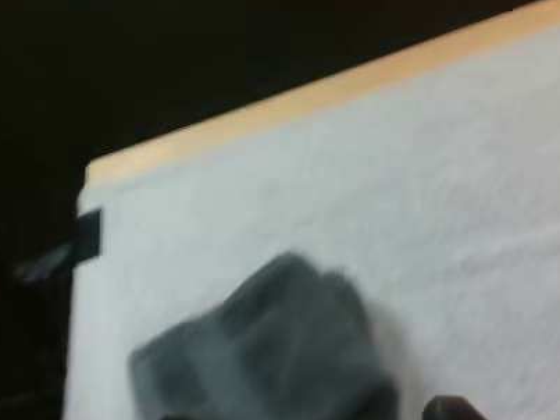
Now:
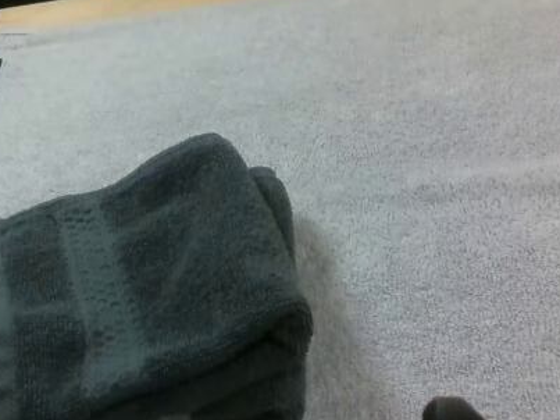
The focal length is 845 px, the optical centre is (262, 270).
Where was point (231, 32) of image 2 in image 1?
[283, 152]
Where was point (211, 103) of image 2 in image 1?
[280, 217]
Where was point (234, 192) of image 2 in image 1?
[318, 297]
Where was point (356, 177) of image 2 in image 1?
[410, 261]
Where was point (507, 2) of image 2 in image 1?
[509, 87]
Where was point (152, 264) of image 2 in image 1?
[265, 365]
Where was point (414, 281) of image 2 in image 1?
[473, 341]
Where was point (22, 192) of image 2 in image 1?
[144, 318]
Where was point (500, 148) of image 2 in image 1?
[524, 217]
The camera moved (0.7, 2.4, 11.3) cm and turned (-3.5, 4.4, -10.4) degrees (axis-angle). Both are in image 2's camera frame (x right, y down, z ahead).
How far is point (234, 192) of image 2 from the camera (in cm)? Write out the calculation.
In image 1: (318, 297)
Lens distortion: small
Corrected for the turn = (318, 297) rotated by (3.5, -4.4, 10.4) degrees = (252, 249)
Disparity in y = 249 - 192 = 57 px
Pixels from centre = 249 - 270 = -21 px
Depth = (focal length * move down - pixels from centre * move ahead) / disparity = (845 * 2.4 - (-21) * 11.3) / 57 = (2028 - (-237.3)) / 57 = 2265.3 / 57 = 39.7 cm
